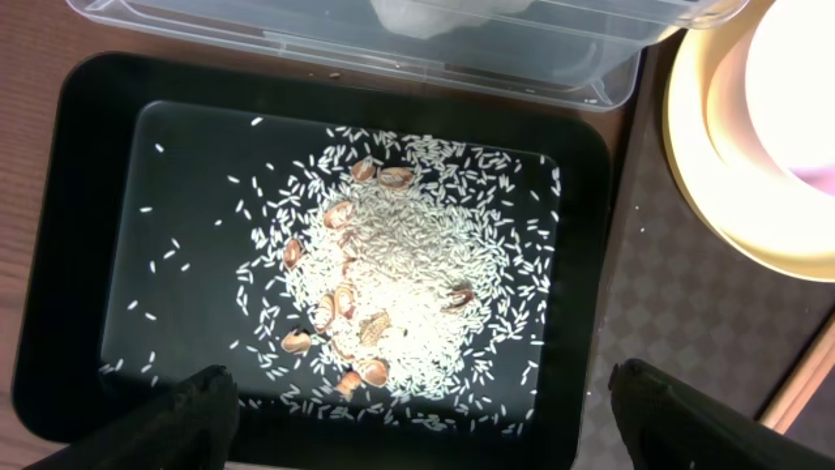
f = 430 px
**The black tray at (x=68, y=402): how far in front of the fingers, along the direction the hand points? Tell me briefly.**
Roughly 84 mm.

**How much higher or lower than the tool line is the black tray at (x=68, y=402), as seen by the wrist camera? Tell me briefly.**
The black tray at (x=68, y=402) is 99 mm down.

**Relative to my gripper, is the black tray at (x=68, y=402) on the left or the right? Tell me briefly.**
The answer is left.

